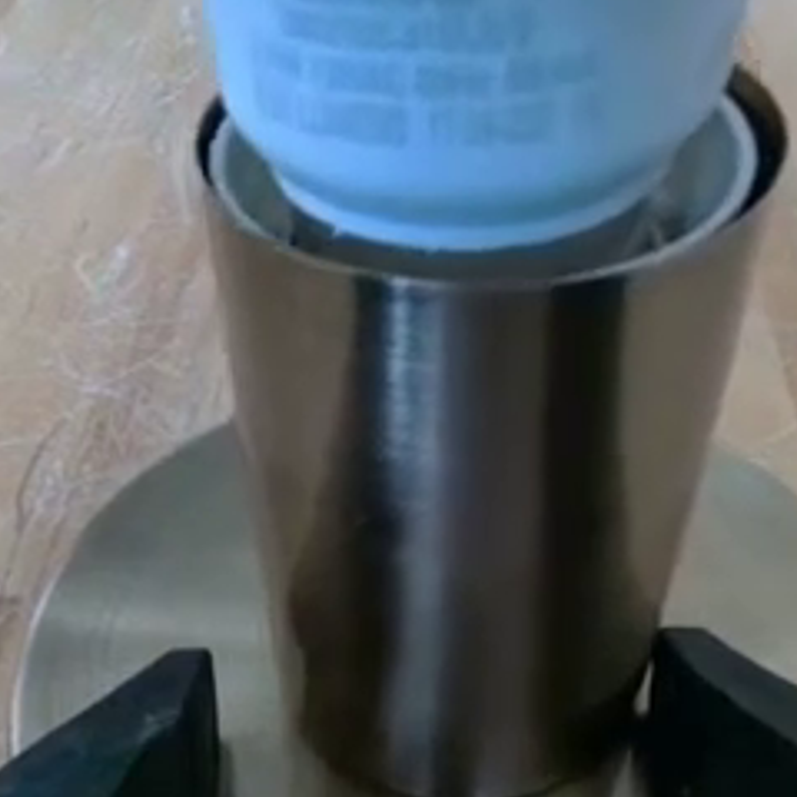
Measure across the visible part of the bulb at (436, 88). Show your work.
Physical size ≈ 3.1 cm
Edge pixels: (220, 88), (722, 88)
Size in the image = 722 − 220 = 502 px
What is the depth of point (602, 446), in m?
0.075
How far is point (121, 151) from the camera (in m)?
0.227
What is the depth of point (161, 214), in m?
0.208
